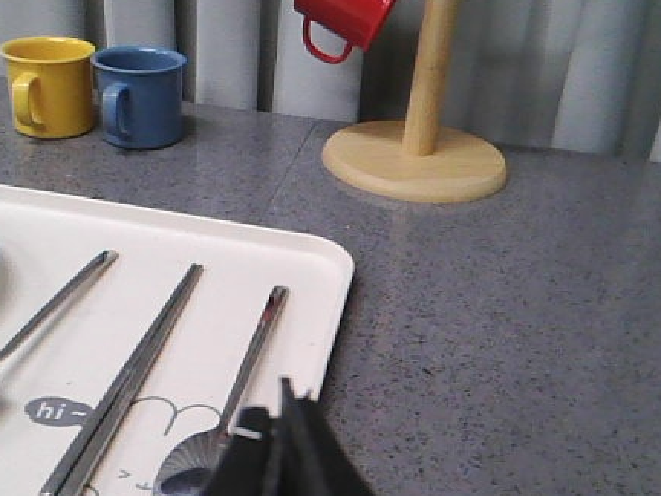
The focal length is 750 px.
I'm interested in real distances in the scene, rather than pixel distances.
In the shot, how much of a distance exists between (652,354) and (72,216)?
35.6 cm

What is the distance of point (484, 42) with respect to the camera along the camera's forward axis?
0.681 metres

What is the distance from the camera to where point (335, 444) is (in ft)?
0.327

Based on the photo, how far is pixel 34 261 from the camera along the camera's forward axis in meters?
0.438

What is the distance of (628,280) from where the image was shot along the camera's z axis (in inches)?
19.32

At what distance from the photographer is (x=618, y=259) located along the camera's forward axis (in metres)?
0.515

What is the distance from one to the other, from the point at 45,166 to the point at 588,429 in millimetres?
415

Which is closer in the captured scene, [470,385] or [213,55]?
[470,385]

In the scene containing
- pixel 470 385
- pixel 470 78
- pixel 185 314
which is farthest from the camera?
pixel 470 78

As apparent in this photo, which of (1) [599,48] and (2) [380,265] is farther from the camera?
(1) [599,48]

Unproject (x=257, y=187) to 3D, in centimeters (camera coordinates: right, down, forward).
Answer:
(-5.4, -4.5, 56.2)

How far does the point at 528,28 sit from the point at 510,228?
0.736 feet

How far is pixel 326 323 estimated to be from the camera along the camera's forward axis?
0.411 meters

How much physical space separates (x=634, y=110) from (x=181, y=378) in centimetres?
50.0

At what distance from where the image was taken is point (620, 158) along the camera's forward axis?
0.680 m

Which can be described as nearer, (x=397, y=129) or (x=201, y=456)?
(x=201, y=456)

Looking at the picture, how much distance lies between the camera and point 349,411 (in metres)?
0.355

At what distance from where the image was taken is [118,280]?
1.410 feet

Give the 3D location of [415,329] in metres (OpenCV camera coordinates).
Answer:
(0.046, 0.045, 0.420)

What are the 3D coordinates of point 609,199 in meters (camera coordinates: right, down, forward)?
(0.213, -0.037, 0.601)

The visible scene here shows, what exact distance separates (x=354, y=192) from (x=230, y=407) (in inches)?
10.37

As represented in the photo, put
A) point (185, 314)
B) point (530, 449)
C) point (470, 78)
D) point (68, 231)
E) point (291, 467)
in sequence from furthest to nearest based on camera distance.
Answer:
point (470, 78) → point (68, 231) → point (185, 314) → point (530, 449) → point (291, 467)

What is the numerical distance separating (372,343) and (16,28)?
541 mm
